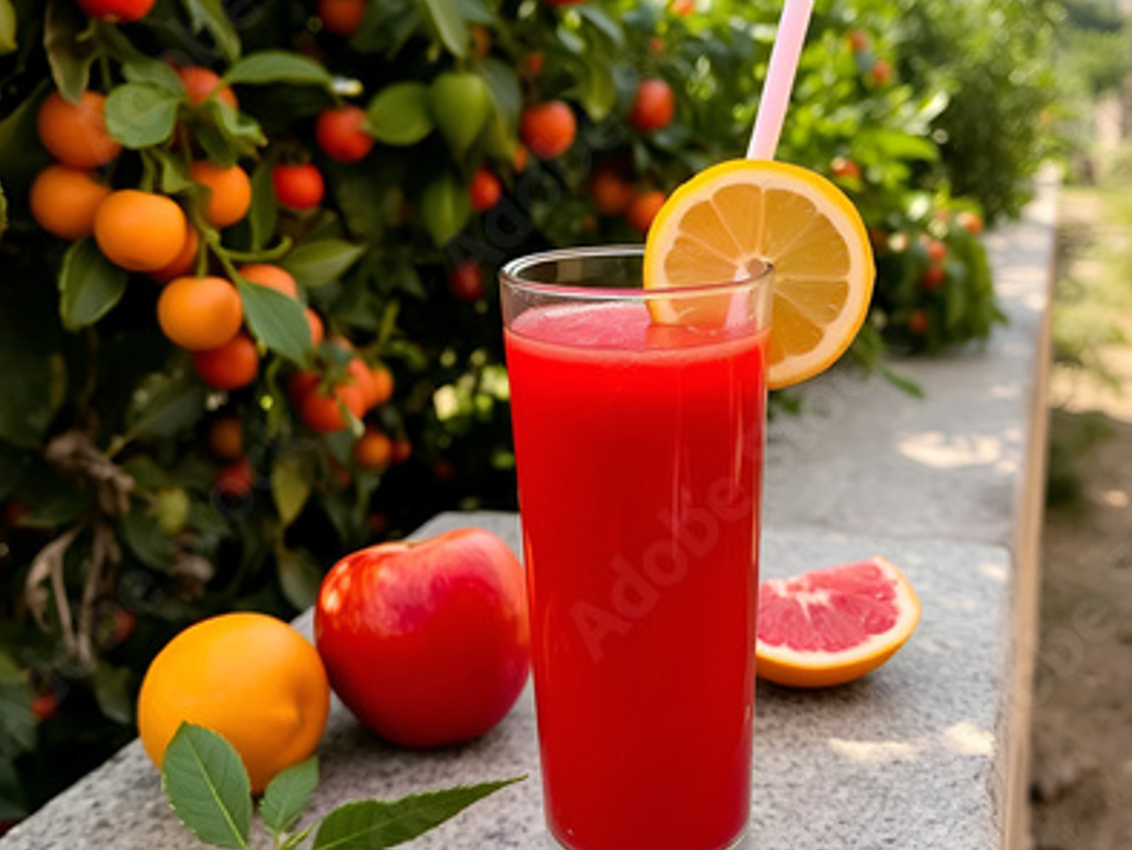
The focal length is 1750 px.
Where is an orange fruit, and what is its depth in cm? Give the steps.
Pixel: (239, 693)
Edges: (142, 684), (328, 702)
Size in the image = √((328 − 142)² + (702 − 684)²) = 187 px
Physical size ≈ 5.0 cm
Depth = focal length × physical size / size in the image = 1750 × 5.0 / 187 = 46.8 cm
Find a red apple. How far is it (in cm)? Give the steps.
Pixel: (426, 636)
Edges: (354, 713), (509, 549)
Size in the image = √((509 − 354)² + (713 − 549)²) = 226 px
Physical size ≈ 6.3 cm
Depth = focal length × physical size / size in the image = 1750 × 6.3 / 226 = 48.8 cm
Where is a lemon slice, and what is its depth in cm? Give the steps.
Pixel: (774, 236)
Edges: (679, 188), (863, 323)
Size in the image = √((863 − 679)² + (323 − 188)²) = 228 px
Physical size ≈ 5.7 cm
Depth = focal length × physical size / size in the image = 1750 × 5.7 / 228 = 43.8 cm
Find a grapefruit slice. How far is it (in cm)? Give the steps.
Pixel: (834, 624)
Edges: (757, 653), (917, 595)
Size in the image = √((917 − 757)² + (653 − 595)²) = 170 px
Physical size ≈ 5.3 cm
Depth = focal length × physical size / size in the image = 1750 × 5.3 / 170 = 54.6 cm
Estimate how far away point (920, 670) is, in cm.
54.7
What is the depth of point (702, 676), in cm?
42.2
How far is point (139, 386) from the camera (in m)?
0.575
